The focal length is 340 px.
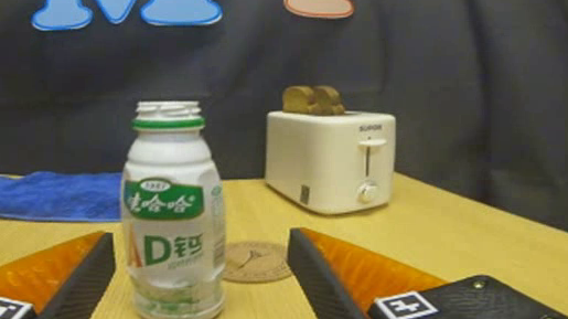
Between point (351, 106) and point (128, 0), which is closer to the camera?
point (128, 0)

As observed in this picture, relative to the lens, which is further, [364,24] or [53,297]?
[364,24]

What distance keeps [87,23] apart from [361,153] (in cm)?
52.2

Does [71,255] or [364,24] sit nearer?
[71,255]

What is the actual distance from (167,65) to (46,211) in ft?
1.168

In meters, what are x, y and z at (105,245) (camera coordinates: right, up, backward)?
(-0.074, -0.045, -0.125)

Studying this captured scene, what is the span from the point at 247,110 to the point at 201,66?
12.9 centimetres

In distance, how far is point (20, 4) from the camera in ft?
1.334

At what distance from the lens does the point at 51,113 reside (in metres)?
0.495

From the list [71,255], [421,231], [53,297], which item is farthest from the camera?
[421,231]

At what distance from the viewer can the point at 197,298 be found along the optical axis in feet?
0.658

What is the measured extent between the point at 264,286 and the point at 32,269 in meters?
0.221

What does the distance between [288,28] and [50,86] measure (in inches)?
18.87

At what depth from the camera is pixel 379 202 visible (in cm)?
49.0

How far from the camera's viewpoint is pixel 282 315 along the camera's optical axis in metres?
0.239

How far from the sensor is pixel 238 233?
396mm

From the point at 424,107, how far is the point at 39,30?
2.798 feet

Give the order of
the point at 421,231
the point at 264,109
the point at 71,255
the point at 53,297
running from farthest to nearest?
the point at 264,109
the point at 421,231
the point at 71,255
the point at 53,297

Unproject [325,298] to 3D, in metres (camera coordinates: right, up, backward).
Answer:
(0.020, -0.058, -0.113)

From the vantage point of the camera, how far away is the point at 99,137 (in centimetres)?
54.0

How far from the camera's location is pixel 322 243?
5.73 inches

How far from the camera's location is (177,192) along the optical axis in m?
0.174

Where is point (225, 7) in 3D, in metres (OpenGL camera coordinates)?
(-0.094, 0.322, -0.561)
